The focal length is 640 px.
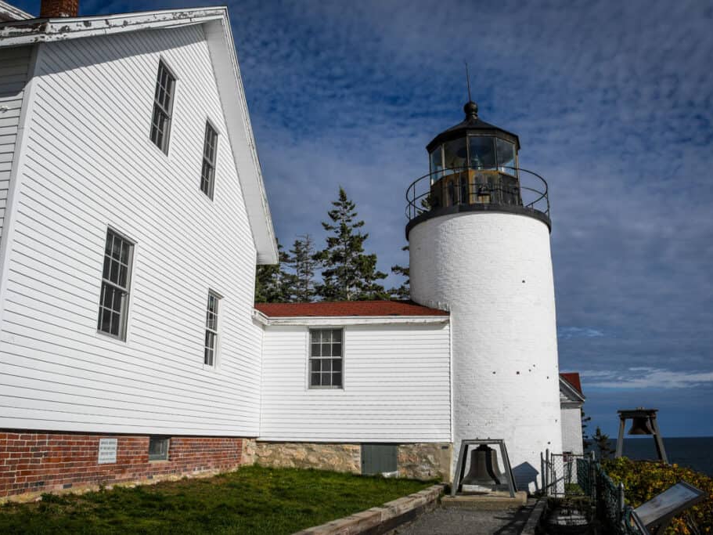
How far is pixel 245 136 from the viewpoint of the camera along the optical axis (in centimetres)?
1543

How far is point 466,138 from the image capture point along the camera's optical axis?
1936 cm

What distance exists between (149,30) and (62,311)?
17.9 feet

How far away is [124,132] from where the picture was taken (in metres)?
10.7

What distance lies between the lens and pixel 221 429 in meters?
14.3

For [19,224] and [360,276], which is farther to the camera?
[360,276]

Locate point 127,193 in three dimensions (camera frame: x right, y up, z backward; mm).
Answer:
(-3825, 1244, -10689)

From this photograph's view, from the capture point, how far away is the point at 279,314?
1782 centimetres

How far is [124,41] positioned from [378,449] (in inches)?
440

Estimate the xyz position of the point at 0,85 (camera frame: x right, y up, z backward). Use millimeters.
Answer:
(-4712, 2403, -8458)

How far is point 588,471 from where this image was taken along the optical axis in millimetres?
14305

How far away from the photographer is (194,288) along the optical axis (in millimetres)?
13093

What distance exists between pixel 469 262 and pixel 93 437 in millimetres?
11156

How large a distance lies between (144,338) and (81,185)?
2.92 m

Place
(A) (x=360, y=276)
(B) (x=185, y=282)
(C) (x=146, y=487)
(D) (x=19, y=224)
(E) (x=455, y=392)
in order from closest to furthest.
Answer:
(D) (x=19, y=224) → (C) (x=146, y=487) → (B) (x=185, y=282) → (E) (x=455, y=392) → (A) (x=360, y=276)

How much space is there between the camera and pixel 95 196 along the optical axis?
383 inches

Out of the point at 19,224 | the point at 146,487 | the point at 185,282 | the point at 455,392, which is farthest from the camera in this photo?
the point at 455,392

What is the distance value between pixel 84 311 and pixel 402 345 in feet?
30.9

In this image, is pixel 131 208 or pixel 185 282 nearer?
pixel 131 208

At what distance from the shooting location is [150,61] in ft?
38.3

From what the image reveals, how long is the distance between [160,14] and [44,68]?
3.05m

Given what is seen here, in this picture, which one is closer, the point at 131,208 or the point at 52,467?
the point at 52,467

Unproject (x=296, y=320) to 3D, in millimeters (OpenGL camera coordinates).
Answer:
(-1631, -1441, -17273)
